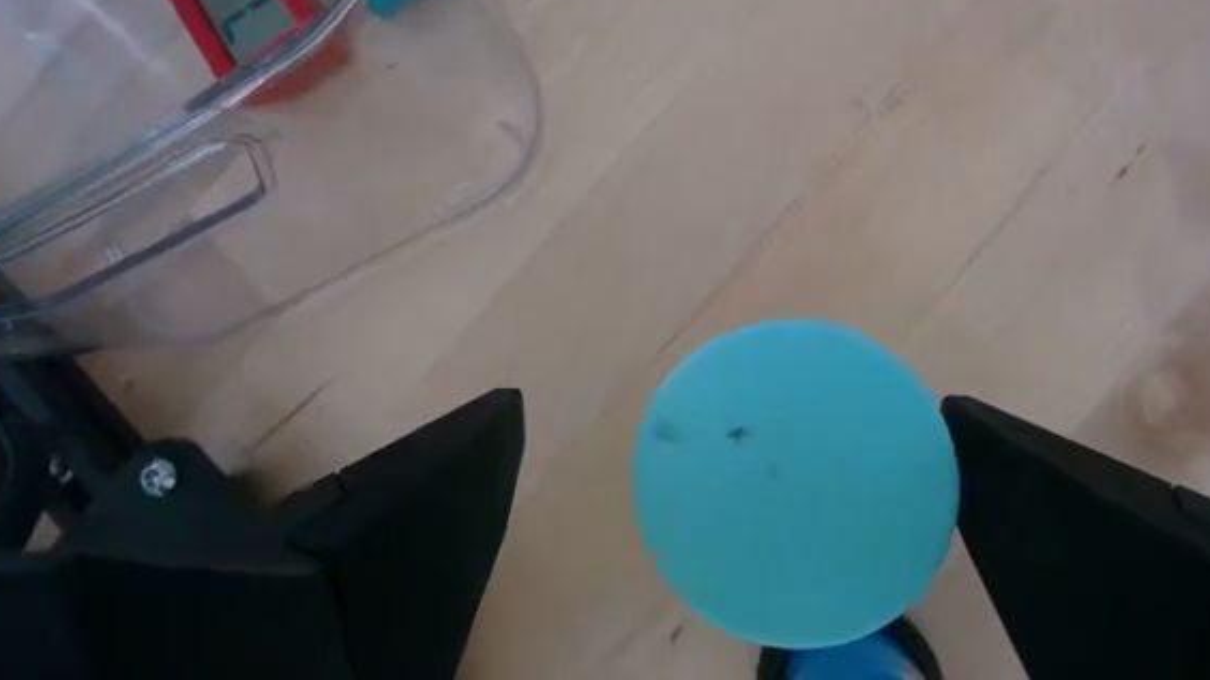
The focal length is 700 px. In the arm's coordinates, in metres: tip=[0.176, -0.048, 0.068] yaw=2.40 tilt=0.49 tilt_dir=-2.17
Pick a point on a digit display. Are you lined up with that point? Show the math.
Digit display: at (249, 13)
Going straight down, the gripper lands at: (726, 422)
Gap right in the image: about -0.139 m
Gap up in the image: about 0.117 m
Image right, in the arm's axes = (cos(yaw), sin(yaw)) = (cos(2.40), sin(2.40)) = (-0.737, 0.675)
Image up, in the arm's axes = (-sin(yaw), cos(yaw)) = (-0.675, -0.737)
Move = gap right * image right + gap up * image up = -0.139 * (-0.737, 0.675) + 0.117 * (-0.675, -0.737) = (0.023, -0.180) m
Goal = tip + move = (0.176, -0.048) + (0.023, -0.180) = (0.199, -0.228) m
Distance to move = sqrt(0.023^2 + (-0.180)^2) = 0.181 m
Lined up (within 0.02 m)? 0.181 >= 0.02, so no
